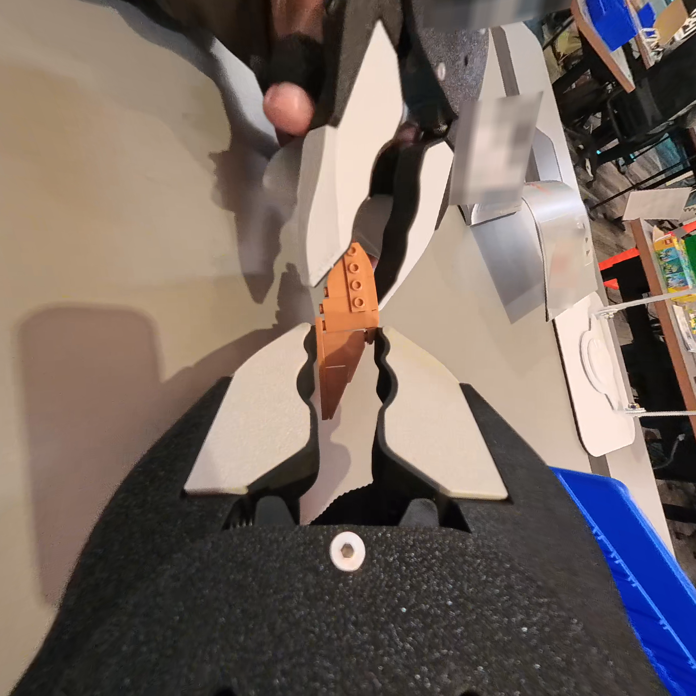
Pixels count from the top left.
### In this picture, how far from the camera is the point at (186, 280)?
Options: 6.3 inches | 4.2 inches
6.3 inches

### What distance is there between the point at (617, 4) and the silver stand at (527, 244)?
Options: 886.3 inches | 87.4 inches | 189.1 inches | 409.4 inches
87.4 inches

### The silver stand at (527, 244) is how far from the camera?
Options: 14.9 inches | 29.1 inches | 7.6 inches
14.9 inches

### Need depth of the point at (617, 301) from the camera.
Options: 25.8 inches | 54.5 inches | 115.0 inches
115.0 inches

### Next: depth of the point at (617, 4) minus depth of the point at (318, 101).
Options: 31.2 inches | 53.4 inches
53.4 inches

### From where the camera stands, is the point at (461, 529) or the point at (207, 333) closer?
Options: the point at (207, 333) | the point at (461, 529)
the point at (461, 529)

